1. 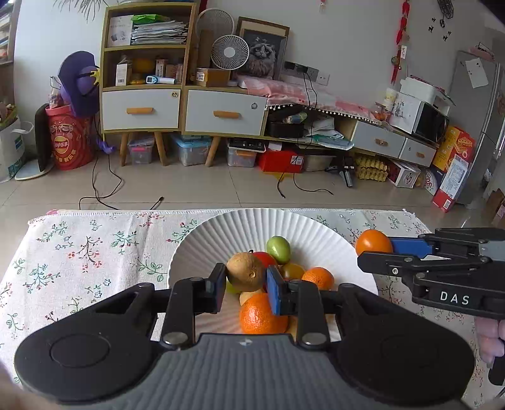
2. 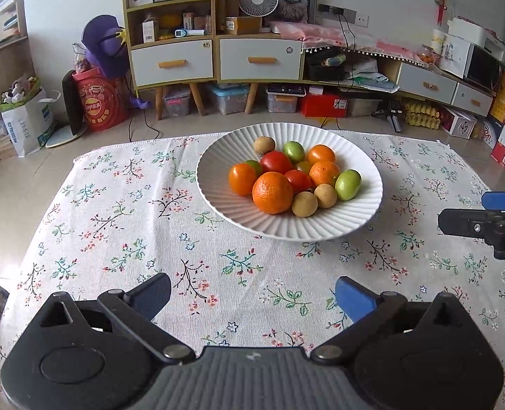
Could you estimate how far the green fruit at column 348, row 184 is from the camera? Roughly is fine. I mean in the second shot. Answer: 25 cm.
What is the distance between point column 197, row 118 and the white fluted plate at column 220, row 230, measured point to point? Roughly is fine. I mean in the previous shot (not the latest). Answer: 85 cm.
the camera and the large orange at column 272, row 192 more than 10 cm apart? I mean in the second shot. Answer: Yes.
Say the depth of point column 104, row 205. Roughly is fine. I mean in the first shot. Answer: 79 cm.
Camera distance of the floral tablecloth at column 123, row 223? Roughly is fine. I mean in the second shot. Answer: 27 cm.
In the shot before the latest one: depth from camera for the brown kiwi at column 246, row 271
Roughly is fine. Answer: 15 cm.
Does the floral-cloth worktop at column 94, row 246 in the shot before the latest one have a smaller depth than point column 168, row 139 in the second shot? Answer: Yes.
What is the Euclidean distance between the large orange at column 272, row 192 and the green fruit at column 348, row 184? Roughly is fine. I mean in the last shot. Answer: 8 cm.
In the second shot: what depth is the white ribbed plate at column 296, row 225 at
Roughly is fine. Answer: 24 cm.
